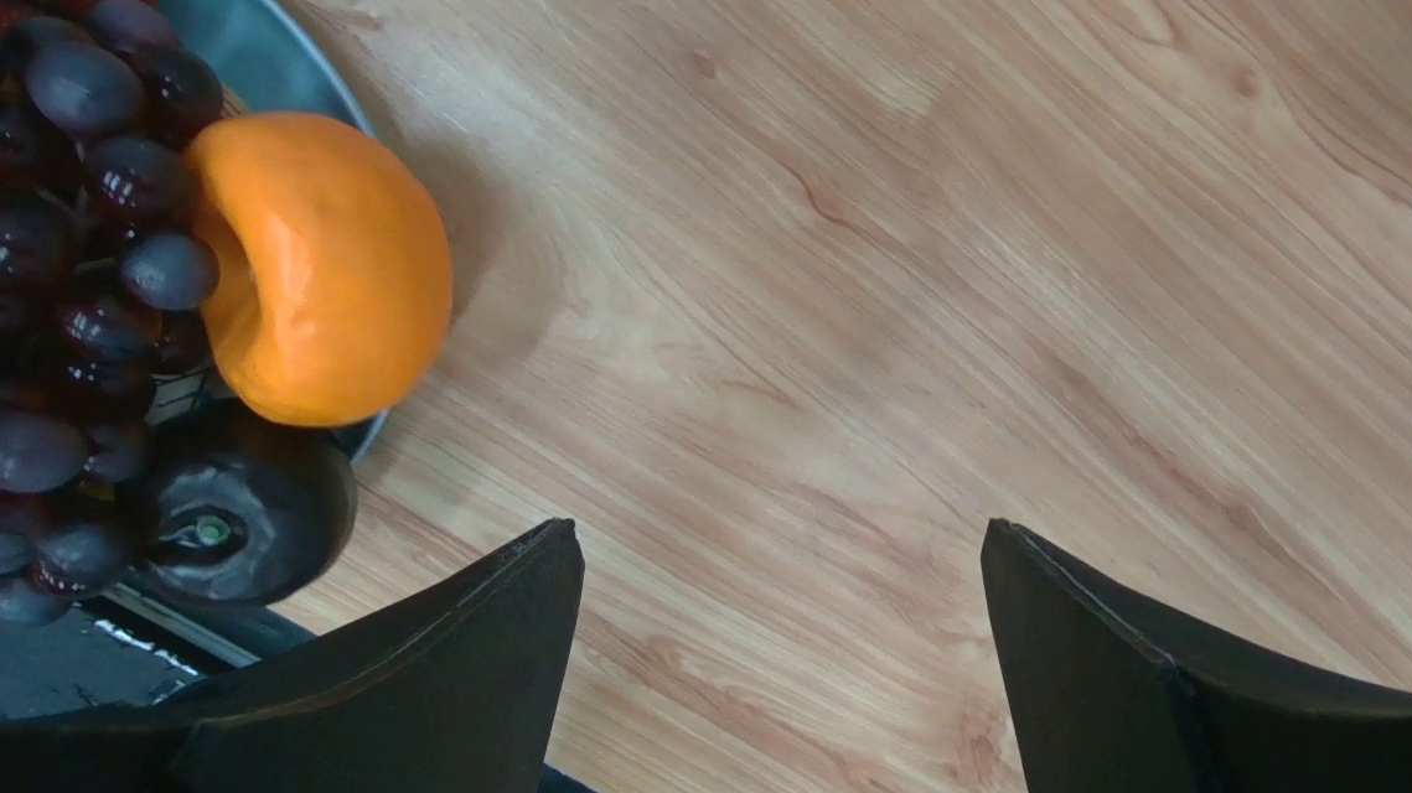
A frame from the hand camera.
If the orange at [327, 311] were picked up and set down at the dark round fruit at [84, 88], it would have traveled across the image to the left.
the on-screen vertical direction for getting the dark round fruit at [84, 88] to the orange at [327, 311] is down
